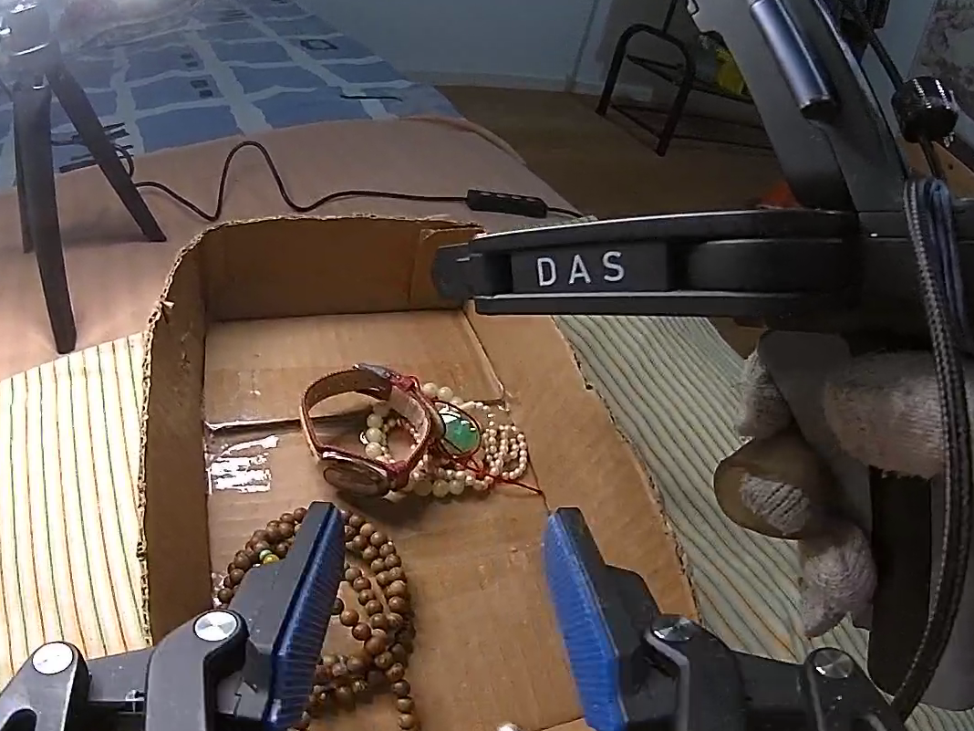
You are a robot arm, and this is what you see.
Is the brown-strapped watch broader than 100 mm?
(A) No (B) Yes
(A)
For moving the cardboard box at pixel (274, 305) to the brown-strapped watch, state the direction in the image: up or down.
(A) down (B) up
(A)
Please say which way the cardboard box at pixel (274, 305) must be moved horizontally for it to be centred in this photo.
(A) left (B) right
(B)
